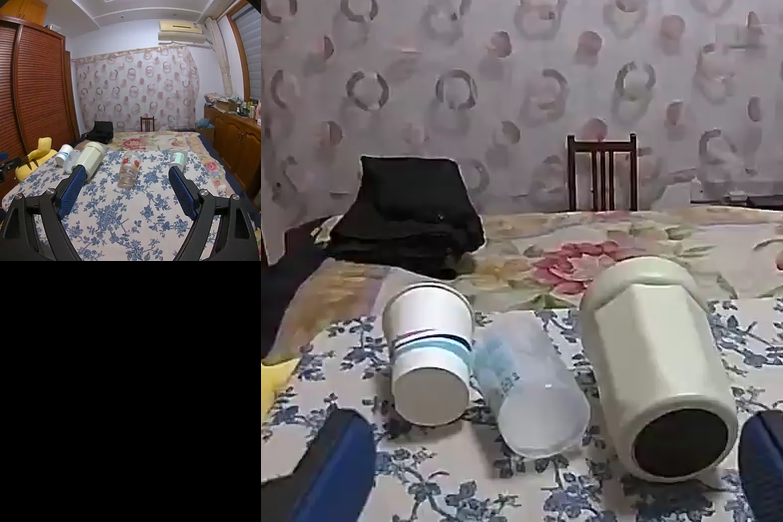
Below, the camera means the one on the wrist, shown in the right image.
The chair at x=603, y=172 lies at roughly 2.18 m from the camera.
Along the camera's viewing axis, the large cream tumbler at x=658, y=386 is 0.31 m out.
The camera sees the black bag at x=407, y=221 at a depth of 1.29 m.
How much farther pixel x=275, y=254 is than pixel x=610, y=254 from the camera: 0.92 m.
